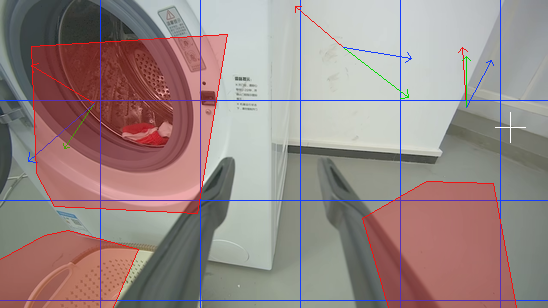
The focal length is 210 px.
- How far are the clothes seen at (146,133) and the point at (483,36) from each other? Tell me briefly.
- About 107 centimetres, straight-line.
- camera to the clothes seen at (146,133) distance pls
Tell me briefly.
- Roughly 50 centimetres from the viewpoint.
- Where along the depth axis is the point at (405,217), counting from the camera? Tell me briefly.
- 71 centimetres, roughly.
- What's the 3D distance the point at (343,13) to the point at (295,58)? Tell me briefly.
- 21 centimetres
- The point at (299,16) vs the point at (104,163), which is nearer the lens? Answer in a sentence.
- The point at (104,163) is in front.
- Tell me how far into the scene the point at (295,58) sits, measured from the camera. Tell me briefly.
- Depth: 79 centimetres.
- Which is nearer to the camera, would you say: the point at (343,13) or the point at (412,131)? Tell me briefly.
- Looks like the point at (343,13).
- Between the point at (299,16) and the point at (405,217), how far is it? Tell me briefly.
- Close to 77 centimetres.
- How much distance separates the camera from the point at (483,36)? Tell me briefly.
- Approximately 66 centimetres.
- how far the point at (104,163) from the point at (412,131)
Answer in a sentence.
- It comes to 105 centimetres.
